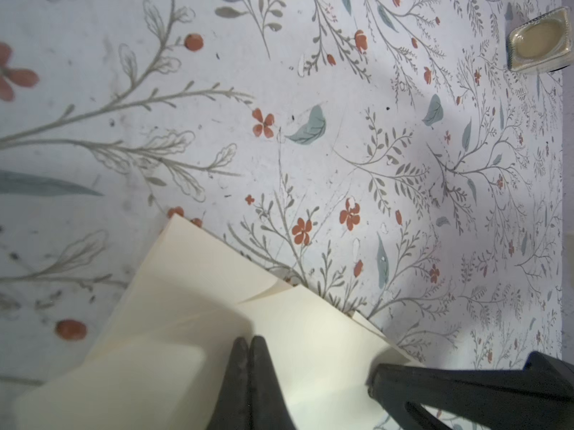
The distance from the camera to pixel [205, 268] is 86 mm.
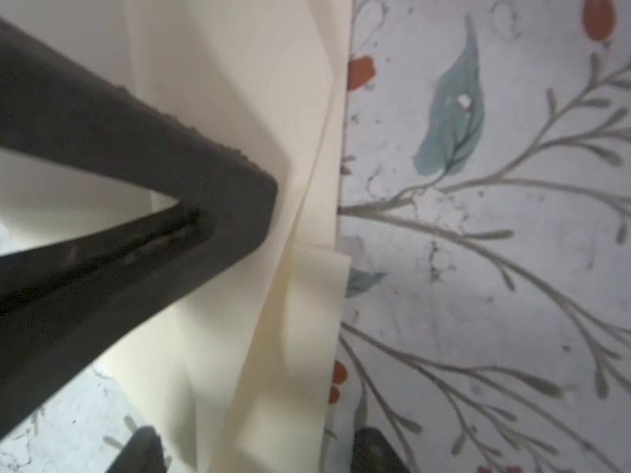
The distance from the camera to pixel [9, 245] is 104 mm.
